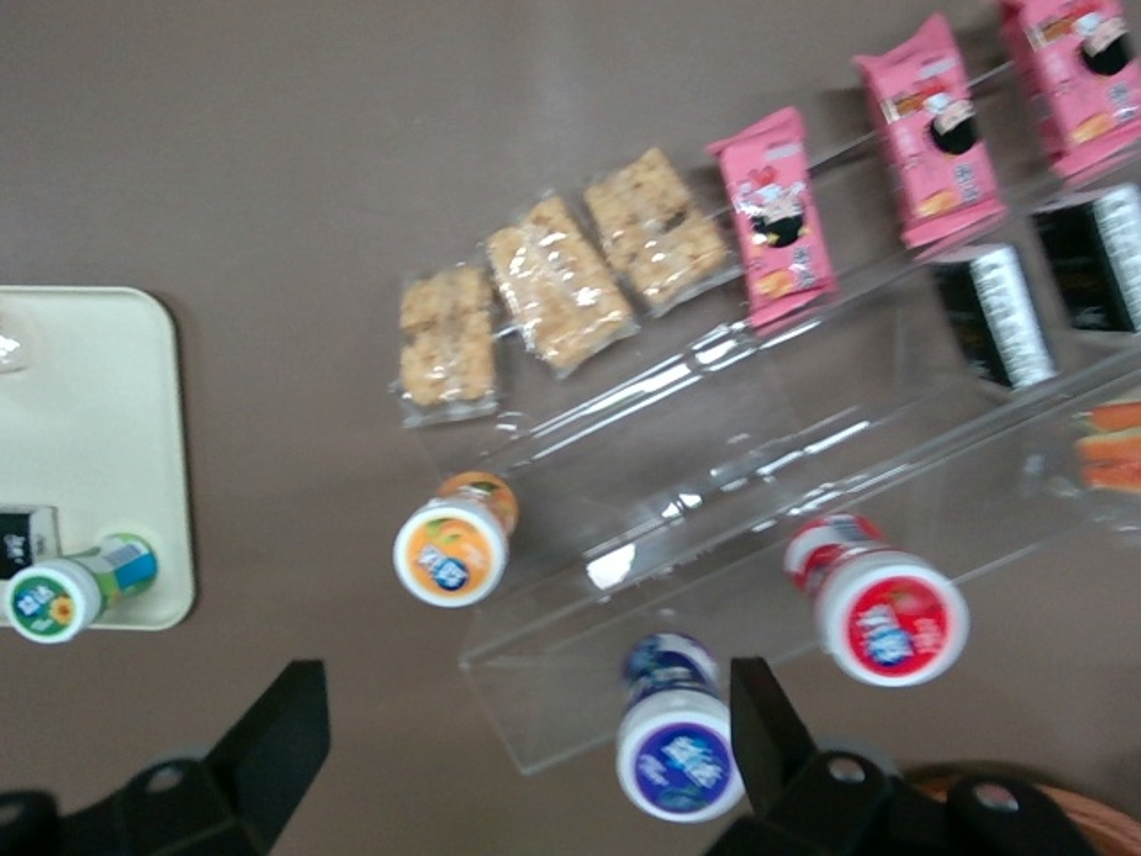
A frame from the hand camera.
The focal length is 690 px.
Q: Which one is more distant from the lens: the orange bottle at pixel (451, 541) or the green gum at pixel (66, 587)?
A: I'd go with the green gum.
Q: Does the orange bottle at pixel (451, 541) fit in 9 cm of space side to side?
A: yes
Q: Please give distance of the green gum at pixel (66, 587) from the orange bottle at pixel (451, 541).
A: They're about 12.0 in apart.
